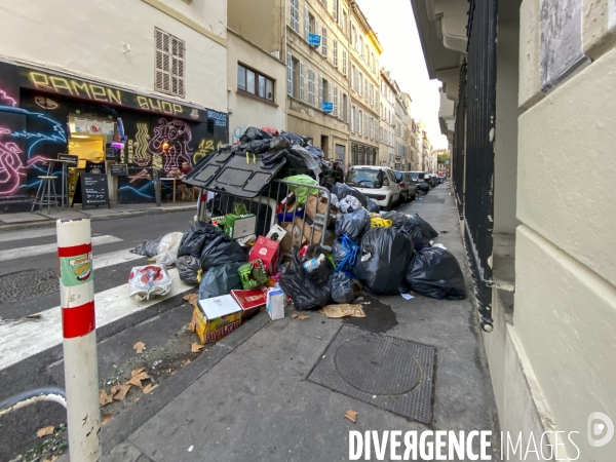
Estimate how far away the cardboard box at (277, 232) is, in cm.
422.7
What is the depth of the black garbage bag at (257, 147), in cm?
488.7
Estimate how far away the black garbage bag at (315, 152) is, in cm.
620.7
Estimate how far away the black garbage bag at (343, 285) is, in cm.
350.8
